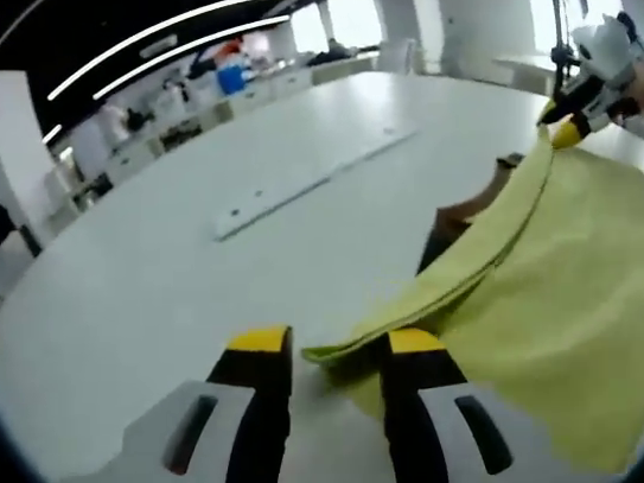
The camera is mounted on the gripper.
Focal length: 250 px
**So how far away from us is the spot at pixel (196, 350) in this picture?
A) 65 mm B) 14 mm C) 141 mm D) 30 mm**
C

**So how far away from us is the spot at pixel (448, 377) in this picture?
A) 69 mm B) 12 mm C) 21 mm D) 38 mm**
A

**So how far away from us is the spot at pixel (364, 175) in this picture?
A) 246 mm B) 168 mm**
A

**So how far away from us is the spot at pixel (433, 27) in this picture?
A) 586 mm B) 1608 mm C) 970 mm D) 2664 mm**
D

**So how far away from us is the spot at pixel (454, 345) in this picture?
A) 53 mm B) 103 mm C) 202 mm**
B

**So how far away from us is the spot at pixel (337, 209) in this picture?
A) 214 mm B) 99 mm C) 463 mm D) 46 mm**
A

